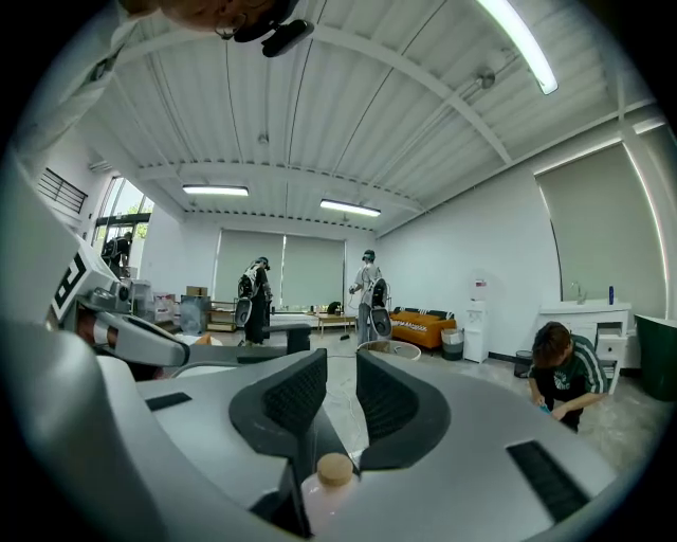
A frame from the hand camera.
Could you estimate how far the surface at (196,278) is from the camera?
3.28 metres
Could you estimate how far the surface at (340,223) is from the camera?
4.60 metres
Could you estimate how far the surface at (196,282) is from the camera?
3.28 metres
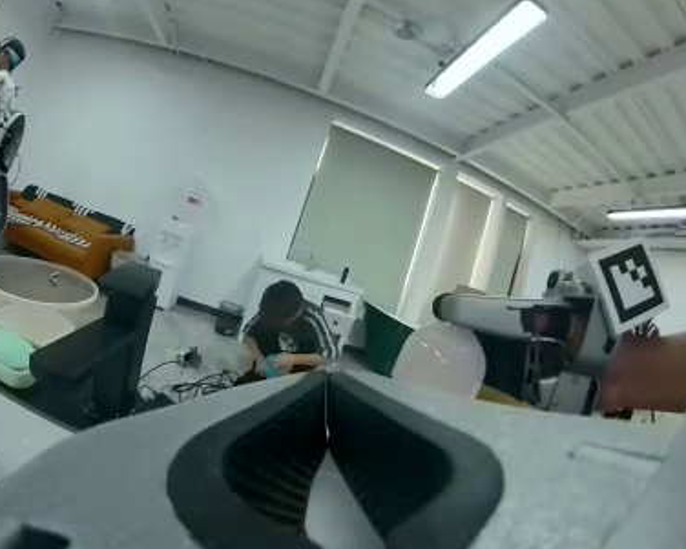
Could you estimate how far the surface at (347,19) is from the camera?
1.57 metres
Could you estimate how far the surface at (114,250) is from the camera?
2.24 metres
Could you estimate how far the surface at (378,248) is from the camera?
3.43 metres
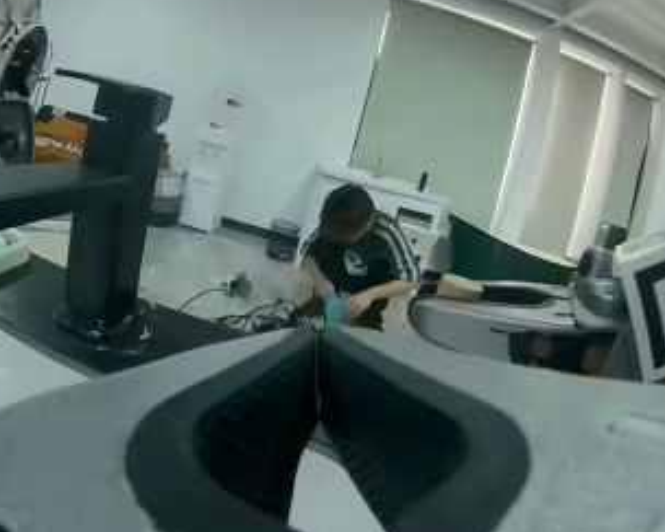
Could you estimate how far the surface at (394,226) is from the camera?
1.70 metres
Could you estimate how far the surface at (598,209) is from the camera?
3.04 metres
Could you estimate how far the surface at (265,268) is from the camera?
2.42 metres
